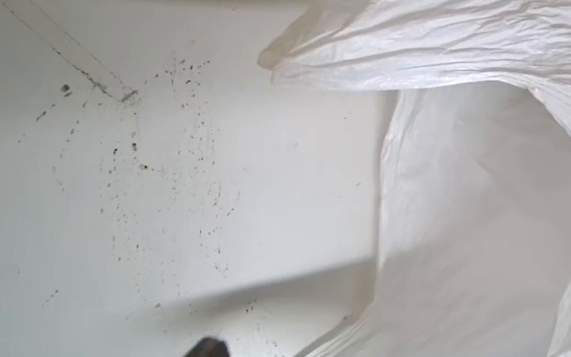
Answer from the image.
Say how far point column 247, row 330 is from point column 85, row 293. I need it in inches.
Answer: 3.8
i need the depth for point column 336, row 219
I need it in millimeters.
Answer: 366
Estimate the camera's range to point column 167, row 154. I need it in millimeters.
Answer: 341
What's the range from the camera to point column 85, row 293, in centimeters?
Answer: 32.8
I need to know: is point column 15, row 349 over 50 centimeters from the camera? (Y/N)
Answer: N
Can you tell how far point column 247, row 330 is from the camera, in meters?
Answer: 0.347
